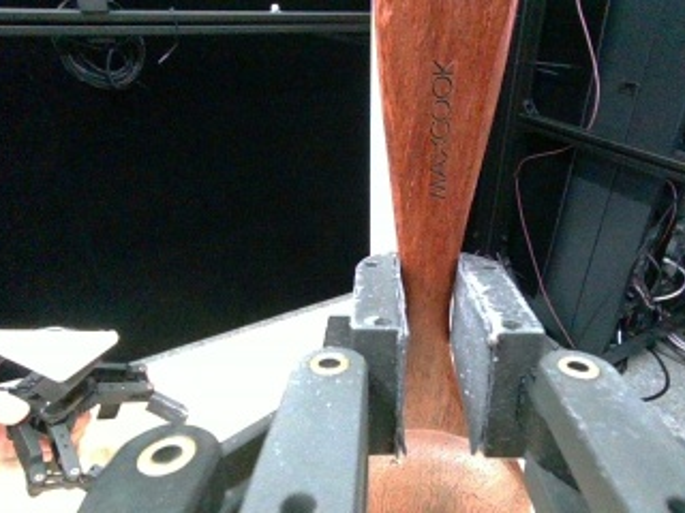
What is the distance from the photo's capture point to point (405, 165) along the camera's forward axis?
0.271 ft

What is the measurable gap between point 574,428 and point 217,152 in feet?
3.595

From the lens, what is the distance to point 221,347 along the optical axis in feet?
2.014

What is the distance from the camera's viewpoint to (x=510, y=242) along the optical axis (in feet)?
4.851

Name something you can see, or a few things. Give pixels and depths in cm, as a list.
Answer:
- reddish wooden spoon [439, 129]: 7.9 cm

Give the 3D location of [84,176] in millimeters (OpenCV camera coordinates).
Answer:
(-518, -162, 981)

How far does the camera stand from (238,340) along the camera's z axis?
62.4 cm

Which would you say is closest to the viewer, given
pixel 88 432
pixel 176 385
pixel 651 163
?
pixel 88 432

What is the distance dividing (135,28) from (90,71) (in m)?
0.125

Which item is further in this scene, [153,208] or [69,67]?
[153,208]

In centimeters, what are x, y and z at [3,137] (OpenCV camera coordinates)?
(-61.6, -21.7, 89.7)

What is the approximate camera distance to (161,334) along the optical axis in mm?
1211

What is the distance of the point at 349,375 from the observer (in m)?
0.066

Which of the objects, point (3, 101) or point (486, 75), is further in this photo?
point (3, 101)

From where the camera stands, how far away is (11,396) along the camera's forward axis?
15.12 inches

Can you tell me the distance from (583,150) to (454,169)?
1.206 metres

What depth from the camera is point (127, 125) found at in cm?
97.2

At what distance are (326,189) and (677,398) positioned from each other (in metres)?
1.207
